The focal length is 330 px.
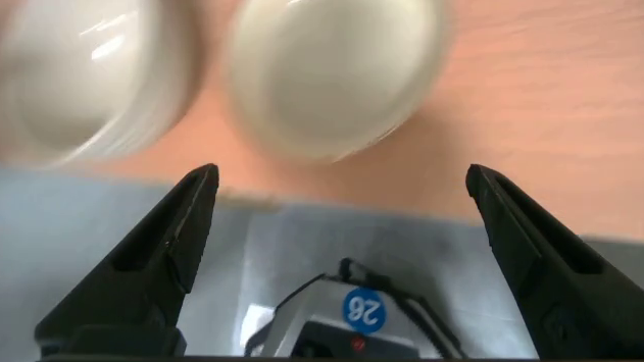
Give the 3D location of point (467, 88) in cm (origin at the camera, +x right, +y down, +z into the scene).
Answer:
(8.8, -5.6, 20.1)

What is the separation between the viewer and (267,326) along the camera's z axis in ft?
2.68

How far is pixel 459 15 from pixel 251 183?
0.18 m

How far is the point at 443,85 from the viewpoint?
206 mm

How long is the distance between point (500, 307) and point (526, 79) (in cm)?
81.9

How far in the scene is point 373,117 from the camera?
216mm

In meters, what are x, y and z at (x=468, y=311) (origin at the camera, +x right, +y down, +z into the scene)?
(0.380, 0.339, 0.862)

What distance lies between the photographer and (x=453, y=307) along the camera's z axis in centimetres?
87.7

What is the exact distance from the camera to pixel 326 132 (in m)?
0.23

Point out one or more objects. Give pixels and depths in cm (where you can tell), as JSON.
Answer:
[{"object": "deep bowl", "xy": [87, 81]}, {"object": "shallow bowl", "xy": [337, 68], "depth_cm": 22.9}]

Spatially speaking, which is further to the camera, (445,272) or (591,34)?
(445,272)

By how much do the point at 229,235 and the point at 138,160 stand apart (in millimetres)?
755

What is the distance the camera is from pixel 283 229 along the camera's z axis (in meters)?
1.07

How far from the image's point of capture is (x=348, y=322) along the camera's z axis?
28.40 inches

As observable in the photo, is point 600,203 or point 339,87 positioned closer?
point 600,203

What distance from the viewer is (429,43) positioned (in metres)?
0.20

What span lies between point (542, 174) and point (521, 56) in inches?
2.77
